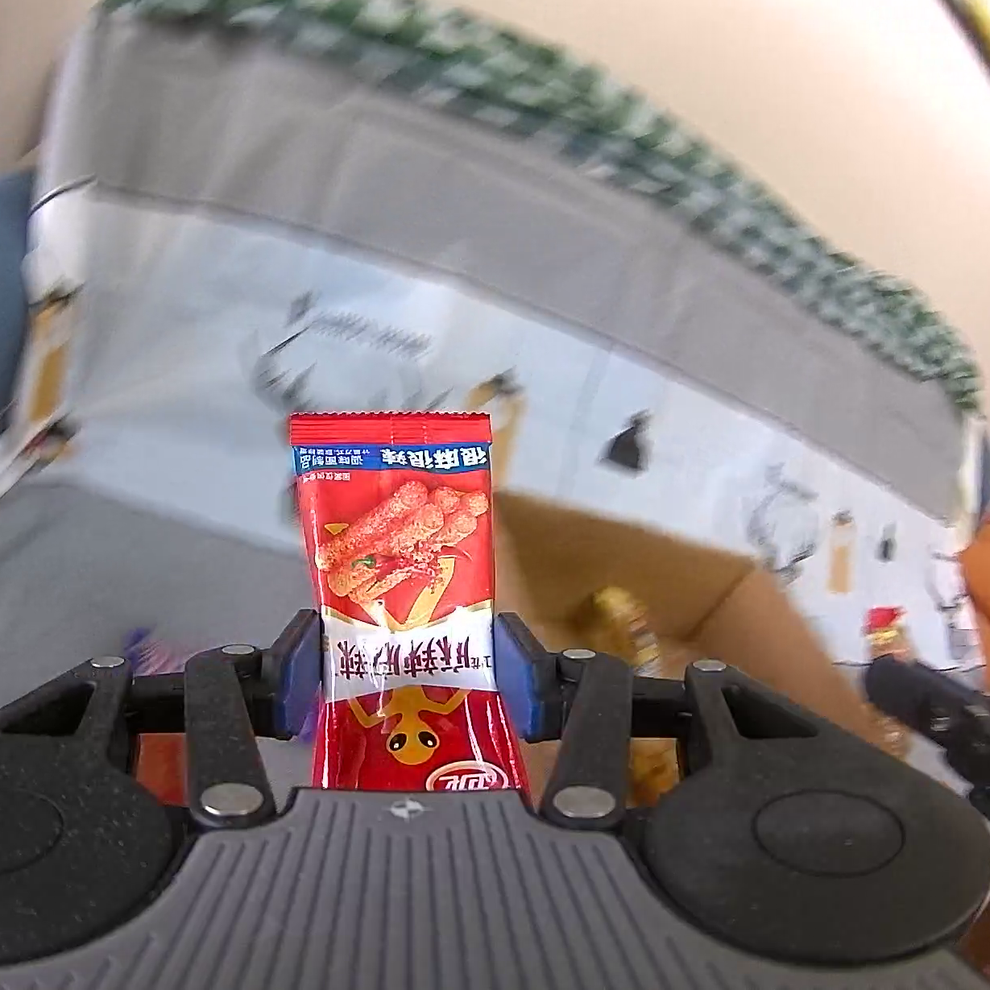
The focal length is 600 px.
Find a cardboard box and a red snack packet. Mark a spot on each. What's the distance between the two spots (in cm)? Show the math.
Cardboard box: pixel (711, 602), depth ≈ 46.4 cm
Red snack packet: pixel (394, 493), depth ≈ 15.9 cm
Offset in the image plane ≈ 28.3 cm
Depth offset = 46.4 − 15.9 = 30.5 cm
Distance = √(offset in the image plane² + depth offset²) = √(28.3² + 30.5²) = 41.6 cm
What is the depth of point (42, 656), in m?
0.27
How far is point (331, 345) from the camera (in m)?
0.53
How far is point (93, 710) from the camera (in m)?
0.07
